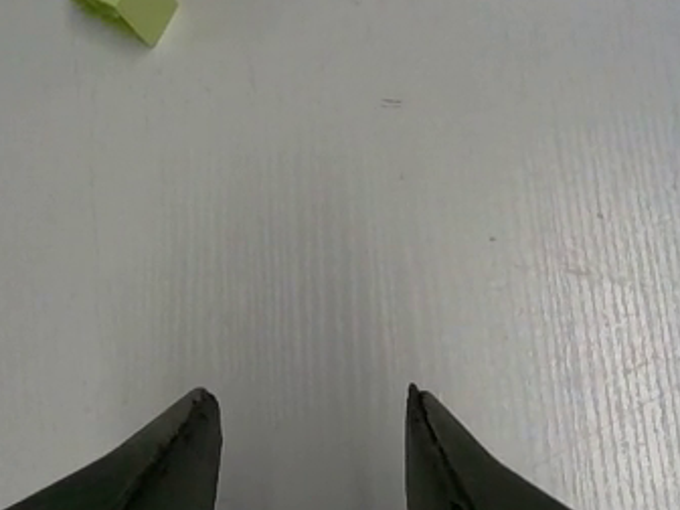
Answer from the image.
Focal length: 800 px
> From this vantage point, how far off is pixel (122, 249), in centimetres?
28.1 cm
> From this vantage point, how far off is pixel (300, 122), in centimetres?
27.8 cm
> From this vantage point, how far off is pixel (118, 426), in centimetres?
26.9 cm
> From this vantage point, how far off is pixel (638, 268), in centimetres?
24.9 cm
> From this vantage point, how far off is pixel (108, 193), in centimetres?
28.6 cm
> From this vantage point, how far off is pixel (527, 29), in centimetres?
27.1 cm
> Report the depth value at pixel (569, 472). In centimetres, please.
24.1 cm
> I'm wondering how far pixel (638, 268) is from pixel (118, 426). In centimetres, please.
18.0 cm
